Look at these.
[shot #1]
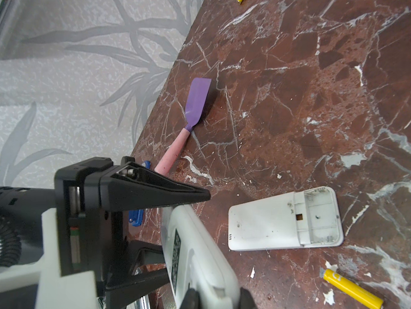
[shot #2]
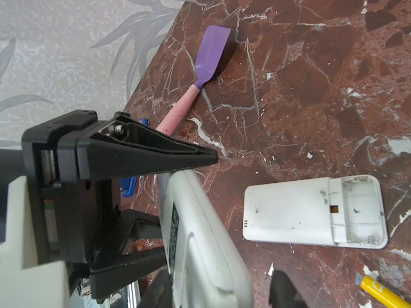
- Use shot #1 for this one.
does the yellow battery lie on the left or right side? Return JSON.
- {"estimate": "right"}
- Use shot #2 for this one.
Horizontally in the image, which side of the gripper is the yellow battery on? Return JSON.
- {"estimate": "right"}
